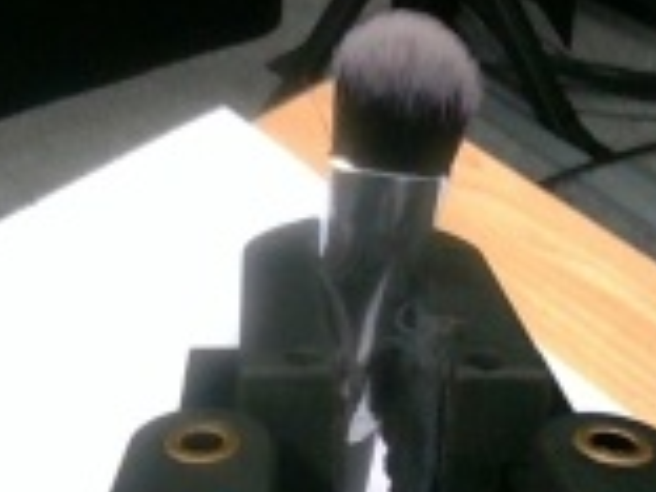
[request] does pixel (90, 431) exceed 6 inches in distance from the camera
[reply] yes
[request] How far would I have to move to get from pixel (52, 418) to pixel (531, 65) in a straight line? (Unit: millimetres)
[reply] approx. 1163 millimetres
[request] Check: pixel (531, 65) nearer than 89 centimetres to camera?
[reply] no
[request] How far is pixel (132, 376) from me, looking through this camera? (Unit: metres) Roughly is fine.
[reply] approx. 0.39 metres
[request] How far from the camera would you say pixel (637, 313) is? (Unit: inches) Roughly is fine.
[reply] approx. 17 inches
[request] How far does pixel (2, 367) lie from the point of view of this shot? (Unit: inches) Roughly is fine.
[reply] approx. 15 inches
